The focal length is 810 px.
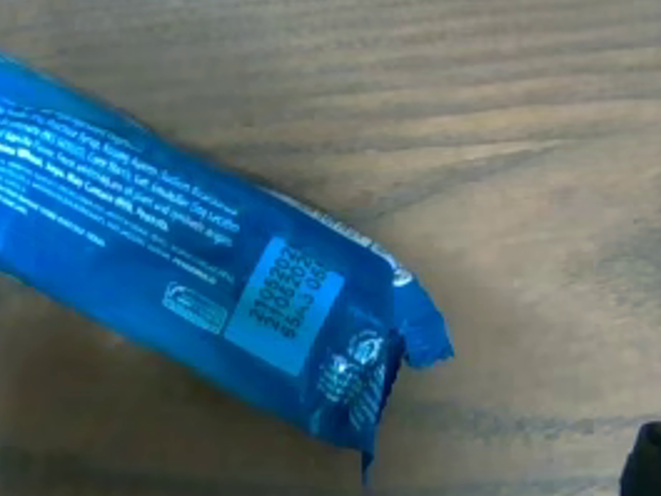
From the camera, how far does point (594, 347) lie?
0.210m

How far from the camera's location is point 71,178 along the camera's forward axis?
0.551 feet

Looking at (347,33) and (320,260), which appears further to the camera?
(347,33)

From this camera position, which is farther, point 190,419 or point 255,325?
point 190,419

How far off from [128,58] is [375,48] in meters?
0.071

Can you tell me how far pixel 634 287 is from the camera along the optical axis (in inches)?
8.53

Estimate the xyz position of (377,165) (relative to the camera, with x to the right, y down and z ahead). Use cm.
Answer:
(1.2, -2.3, 22.1)

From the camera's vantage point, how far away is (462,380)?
0.669 feet

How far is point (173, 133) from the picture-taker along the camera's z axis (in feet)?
0.713

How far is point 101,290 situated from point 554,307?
0.113m

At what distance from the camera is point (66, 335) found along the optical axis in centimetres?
19.7

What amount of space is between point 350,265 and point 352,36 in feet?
0.308

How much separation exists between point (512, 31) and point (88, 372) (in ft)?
0.501

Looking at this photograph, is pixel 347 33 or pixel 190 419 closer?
pixel 190 419

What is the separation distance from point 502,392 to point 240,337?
7.3 centimetres

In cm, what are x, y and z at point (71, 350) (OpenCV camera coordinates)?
(-6.4, 2.5, 19.6)

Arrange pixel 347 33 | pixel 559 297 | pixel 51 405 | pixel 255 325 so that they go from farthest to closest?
pixel 347 33 → pixel 559 297 → pixel 51 405 → pixel 255 325

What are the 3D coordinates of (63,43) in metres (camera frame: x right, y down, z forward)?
(-0.077, -0.059, 0.223)

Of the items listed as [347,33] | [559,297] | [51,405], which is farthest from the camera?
[347,33]

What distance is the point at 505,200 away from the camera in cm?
22.1

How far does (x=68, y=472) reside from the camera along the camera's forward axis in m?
0.186

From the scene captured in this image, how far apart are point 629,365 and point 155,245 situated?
0.120m

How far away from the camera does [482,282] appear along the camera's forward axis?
0.698 ft
